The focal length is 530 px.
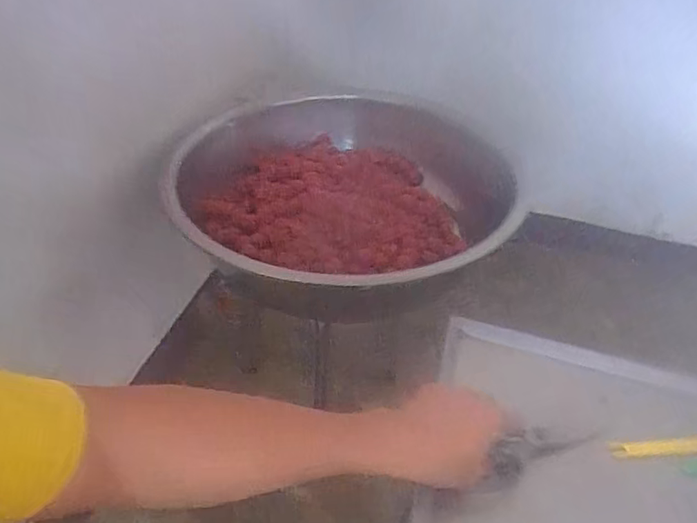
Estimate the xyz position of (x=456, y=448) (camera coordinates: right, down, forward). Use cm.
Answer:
(8.8, 15.2, 43.2)

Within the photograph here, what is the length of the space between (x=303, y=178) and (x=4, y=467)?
93.3 centimetres

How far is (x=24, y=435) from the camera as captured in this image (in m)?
0.31

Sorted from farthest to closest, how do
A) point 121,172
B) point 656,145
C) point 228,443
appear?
point 656,145, point 121,172, point 228,443

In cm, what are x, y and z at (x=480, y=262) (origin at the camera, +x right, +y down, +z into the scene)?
(47.4, 0.4, 190.5)

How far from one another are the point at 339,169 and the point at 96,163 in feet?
1.65

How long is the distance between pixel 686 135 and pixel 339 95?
3.882ft

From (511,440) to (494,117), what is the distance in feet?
3.77

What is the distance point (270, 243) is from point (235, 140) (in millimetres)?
354

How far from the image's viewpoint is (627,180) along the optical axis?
5.858 ft

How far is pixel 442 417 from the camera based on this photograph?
1.457 feet

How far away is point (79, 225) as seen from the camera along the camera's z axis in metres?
1.07

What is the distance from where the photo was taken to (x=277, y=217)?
3.708ft

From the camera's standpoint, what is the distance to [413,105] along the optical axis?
4.348ft

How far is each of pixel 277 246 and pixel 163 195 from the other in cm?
23.6

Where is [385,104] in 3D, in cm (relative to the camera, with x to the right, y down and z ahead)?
(9.0, -38.1, 128.7)

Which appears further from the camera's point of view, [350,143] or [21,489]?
[350,143]

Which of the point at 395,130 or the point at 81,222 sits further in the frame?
the point at 395,130

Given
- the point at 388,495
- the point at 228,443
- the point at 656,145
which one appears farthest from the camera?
the point at 656,145

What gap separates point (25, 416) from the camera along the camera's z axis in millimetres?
306

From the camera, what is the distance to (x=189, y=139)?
4.124 ft

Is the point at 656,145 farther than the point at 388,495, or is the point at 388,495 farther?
the point at 656,145

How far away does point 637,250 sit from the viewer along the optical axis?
1.84 meters
